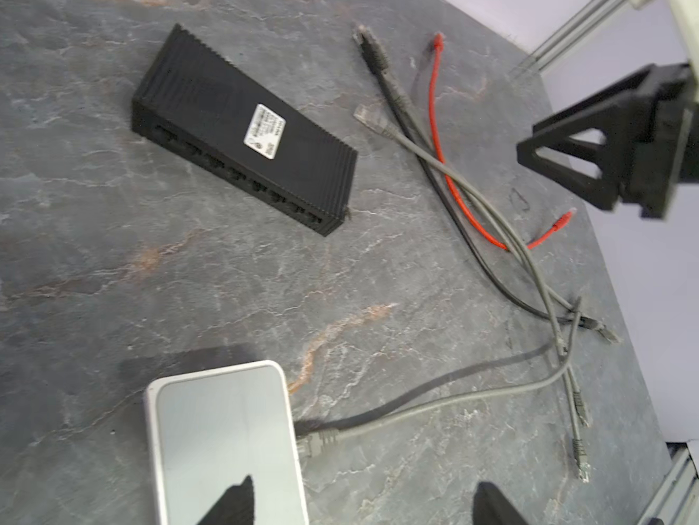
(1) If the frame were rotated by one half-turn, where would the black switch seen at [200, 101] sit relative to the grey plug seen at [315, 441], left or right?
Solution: Right
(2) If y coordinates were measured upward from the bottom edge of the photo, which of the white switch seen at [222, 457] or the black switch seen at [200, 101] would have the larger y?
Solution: The black switch
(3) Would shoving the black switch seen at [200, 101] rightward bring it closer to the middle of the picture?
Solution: Yes
